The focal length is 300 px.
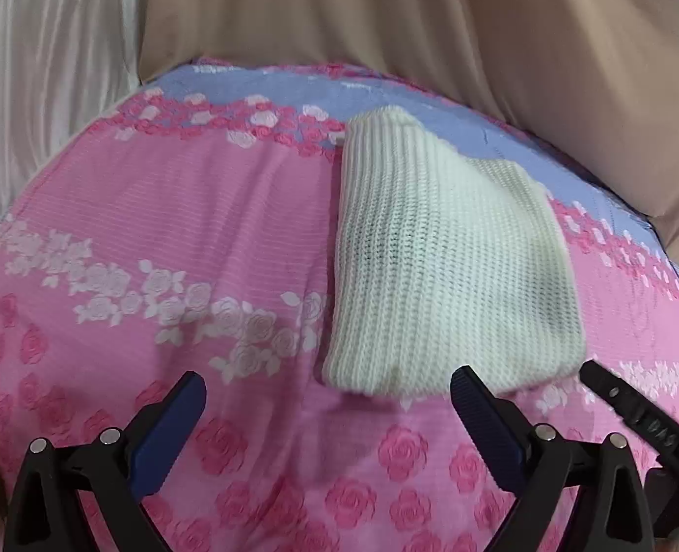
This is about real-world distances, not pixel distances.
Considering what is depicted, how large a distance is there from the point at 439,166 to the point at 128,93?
513 millimetres

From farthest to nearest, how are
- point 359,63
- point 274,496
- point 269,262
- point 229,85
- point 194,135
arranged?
point 359,63 → point 229,85 → point 194,135 → point 269,262 → point 274,496

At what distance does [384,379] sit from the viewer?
157 millimetres

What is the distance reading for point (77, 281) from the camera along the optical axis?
0.177 metres

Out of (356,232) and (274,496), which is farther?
(356,232)

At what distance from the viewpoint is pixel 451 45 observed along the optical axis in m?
0.409

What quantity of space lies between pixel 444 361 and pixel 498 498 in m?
0.130

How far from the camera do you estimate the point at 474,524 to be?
0.143m

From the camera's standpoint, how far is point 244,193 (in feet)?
0.821

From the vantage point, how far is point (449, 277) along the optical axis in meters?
0.180

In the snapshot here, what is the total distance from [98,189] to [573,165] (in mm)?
844

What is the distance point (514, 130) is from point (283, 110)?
489 millimetres

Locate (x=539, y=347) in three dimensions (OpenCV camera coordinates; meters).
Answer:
(0.144, 0.050, 0.178)

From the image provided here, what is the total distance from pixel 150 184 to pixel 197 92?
219 mm

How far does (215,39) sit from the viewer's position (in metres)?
0.413

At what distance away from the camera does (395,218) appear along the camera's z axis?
0.185 meters

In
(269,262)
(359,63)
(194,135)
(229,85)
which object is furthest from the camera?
(359,63)

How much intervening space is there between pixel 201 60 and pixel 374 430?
661mm

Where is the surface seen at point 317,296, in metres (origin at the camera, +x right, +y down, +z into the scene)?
(-0.015, 0.014, 0.208)

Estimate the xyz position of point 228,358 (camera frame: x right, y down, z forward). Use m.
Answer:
(-0.069, 0.051, 0.175)

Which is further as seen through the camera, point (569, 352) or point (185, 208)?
point (185, 208)

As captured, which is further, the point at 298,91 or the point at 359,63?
the point at 359,63

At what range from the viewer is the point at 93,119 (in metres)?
0.282
